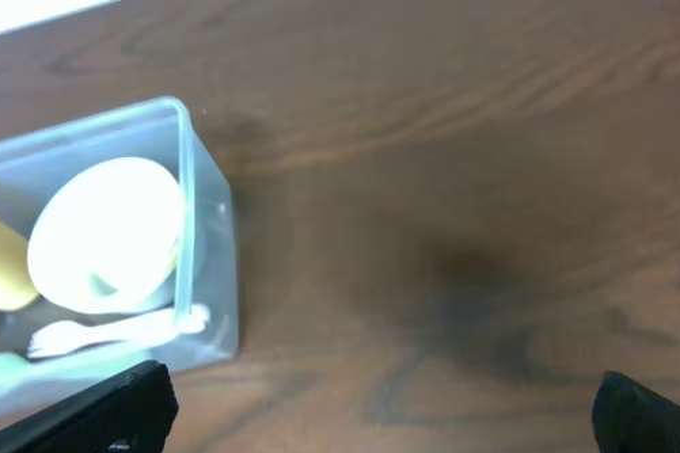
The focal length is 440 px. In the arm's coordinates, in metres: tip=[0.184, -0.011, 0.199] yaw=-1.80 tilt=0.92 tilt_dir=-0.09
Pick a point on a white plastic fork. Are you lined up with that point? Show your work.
White plastic fork: at (50, 341)
Where the gripper would land, going straight down: (439, 447)
Gap right in the image ≈ -0.300 m
Gap up in the image ≈ 0.076 m
Image right, in the arm's axes = (cos(yaw), sin(yaw)) = (cos(-1.80), sin(-1.80)) = (-0.227, -0.974)
Image up, in the arm's axes = (-sin(yaw), cos(yaw)) = (0.974, -0.227)
Move = gap right × image right + gap up × image up = -0.300 × (-0.227, -0.974) + 0.076 × (0.974, -0.227) = (0.142, 0.275) m
Target = tip + move = (0.184, -0.011) + (0.142, 0.275) = (0.326, 0.264) m
Length of the move = √(0.142² + 0.275²) = 0.309 m
Lined up (within 0.02 m)? 0.309 ≥ 0.02, so no
